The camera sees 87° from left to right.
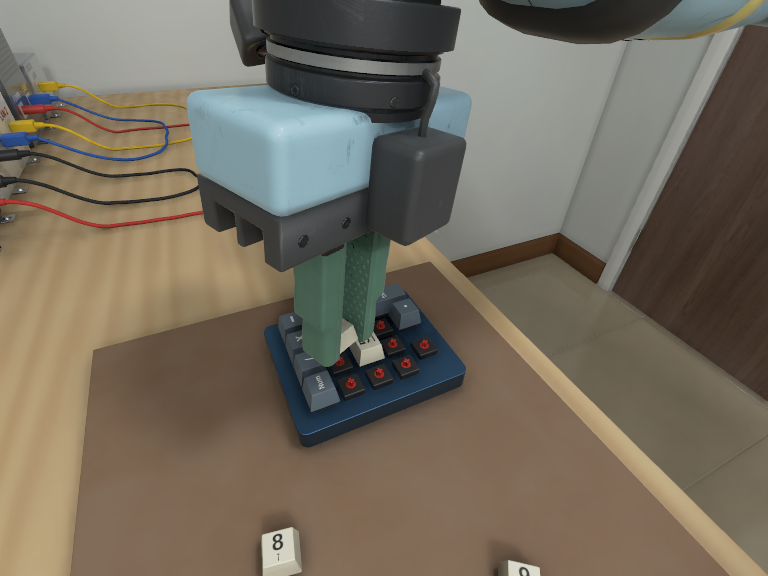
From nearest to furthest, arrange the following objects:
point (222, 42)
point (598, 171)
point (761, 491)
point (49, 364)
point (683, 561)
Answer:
point (683, 561) < point (49, 364) < point (222, 42) < point (761, 491) < point (598, 171)

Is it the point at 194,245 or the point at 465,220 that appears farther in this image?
the point at 465,220

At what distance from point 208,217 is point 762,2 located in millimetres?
217

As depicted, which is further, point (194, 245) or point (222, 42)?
point (222, 42)

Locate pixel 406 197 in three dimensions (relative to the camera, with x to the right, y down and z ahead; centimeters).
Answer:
(0.8, -3.1, 13.7)

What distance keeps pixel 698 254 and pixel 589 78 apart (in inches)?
27.29

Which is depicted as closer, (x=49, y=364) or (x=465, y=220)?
(x=49, y=364)

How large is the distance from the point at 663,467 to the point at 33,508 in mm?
1326

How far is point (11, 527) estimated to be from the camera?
0.670 ft

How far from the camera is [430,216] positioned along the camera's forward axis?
0.15 metres

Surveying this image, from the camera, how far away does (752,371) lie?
126.2 centimetres

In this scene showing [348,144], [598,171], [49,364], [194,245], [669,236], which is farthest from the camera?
[598,171]

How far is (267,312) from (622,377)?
4.419ft

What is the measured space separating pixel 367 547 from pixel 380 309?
0.15 metres

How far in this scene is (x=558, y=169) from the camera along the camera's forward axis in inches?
61.94

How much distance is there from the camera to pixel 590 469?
23.0 centimetres

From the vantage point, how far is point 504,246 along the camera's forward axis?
170.9cm

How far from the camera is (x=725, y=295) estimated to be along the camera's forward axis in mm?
1277

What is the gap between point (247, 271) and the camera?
37.6cm

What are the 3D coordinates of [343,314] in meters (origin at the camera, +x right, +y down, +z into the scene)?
(-0.023, 0.015, 0.232)

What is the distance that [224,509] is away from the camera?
0.21 meters

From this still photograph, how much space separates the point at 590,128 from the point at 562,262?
571 mm

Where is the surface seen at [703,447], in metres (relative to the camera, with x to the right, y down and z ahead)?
(0.897, 0.448, 1.127)
